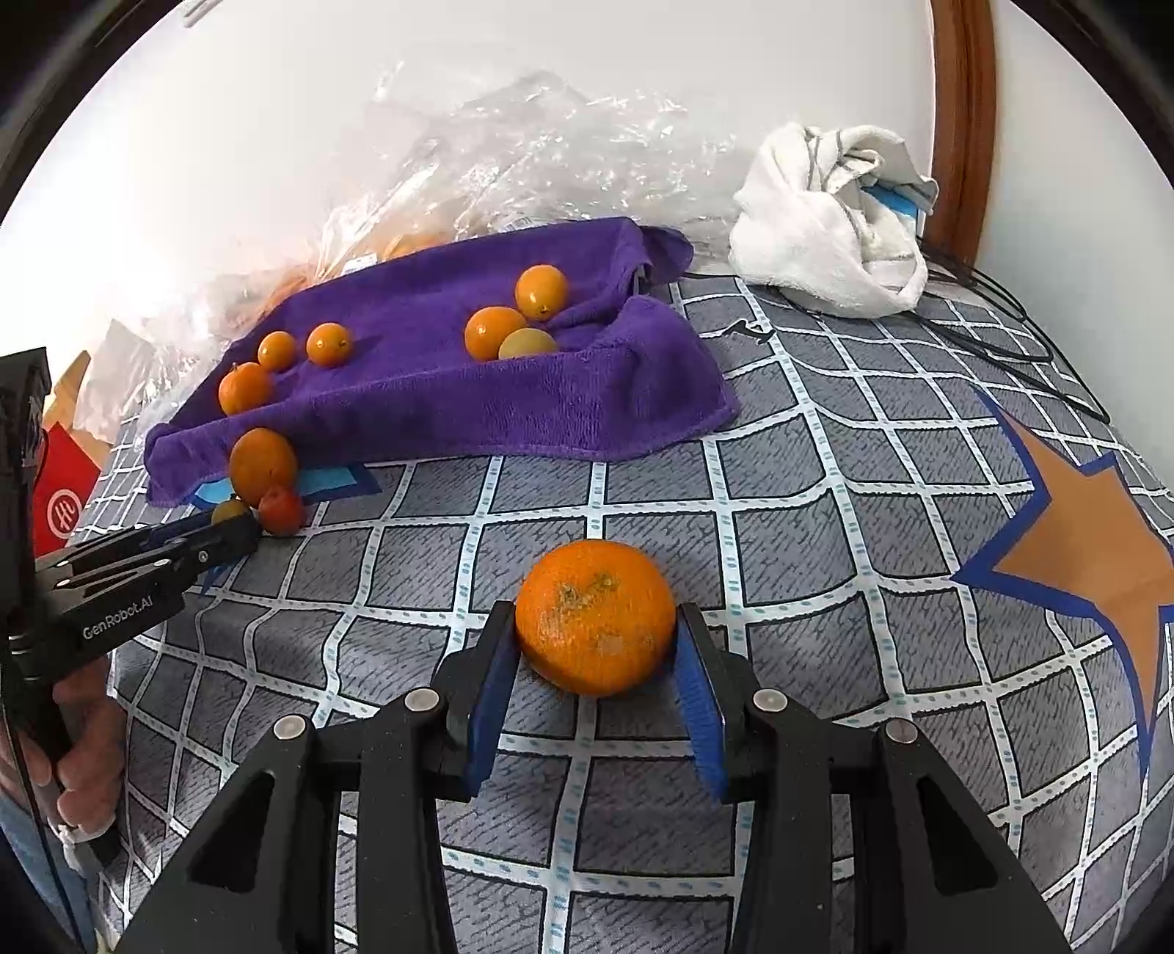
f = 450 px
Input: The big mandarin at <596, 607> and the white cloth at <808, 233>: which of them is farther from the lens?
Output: The white cloth.
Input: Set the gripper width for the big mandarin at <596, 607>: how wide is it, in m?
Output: 0.039 m.
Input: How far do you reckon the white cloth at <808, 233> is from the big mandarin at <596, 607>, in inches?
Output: 9.0 in.
